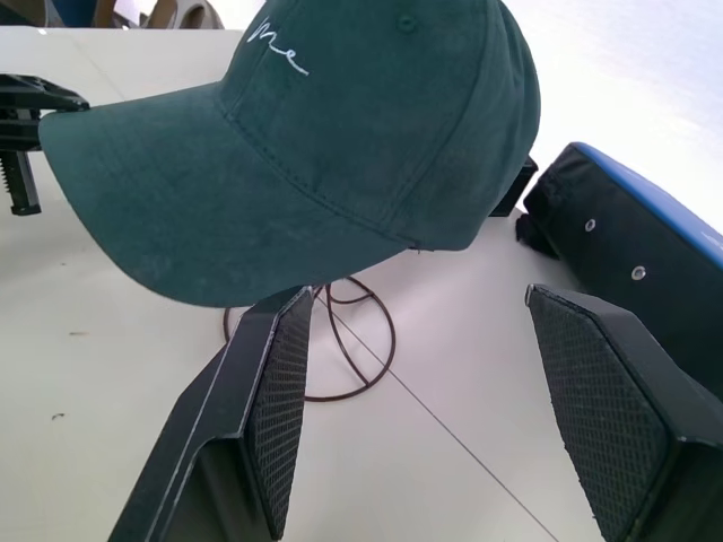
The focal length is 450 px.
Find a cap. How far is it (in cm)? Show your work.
Pixel: (365, 130)
Edge pixels: (69, 201), (537, 80)
Apparent span = √((537 - 69)² + (201 - 80)²) = 483 px
Physical span ≈ 23.1 cm
Depth = focal length × physical span / apparent span = 450 × 23.1 / 483 = 21.5 cm
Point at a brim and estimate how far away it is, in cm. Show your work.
Pixel: (164, 181)
Edge pixels: (140, 282), (253, 149)
Apparent span = √((253 - 140)² + (282 - 149)²) = 175 px
Physical span ≈ 8.1 cm
Depth = focal length × physical span / apparent span = 450 × 8.1 / 175 = 20.8 cm
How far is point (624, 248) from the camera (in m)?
0.450
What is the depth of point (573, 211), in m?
0.522
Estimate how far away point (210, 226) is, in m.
0.203
